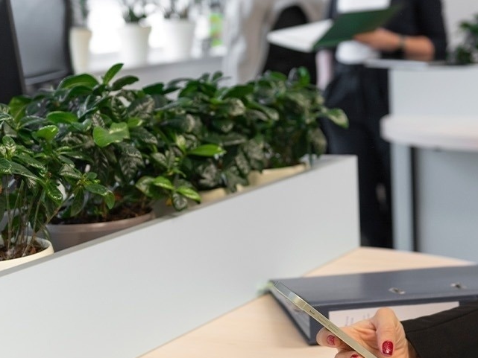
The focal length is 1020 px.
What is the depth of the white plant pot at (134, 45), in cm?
471.5
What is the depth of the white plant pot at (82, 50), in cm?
428.1
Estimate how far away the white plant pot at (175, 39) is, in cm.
500.4
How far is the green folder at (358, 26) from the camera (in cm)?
357.4
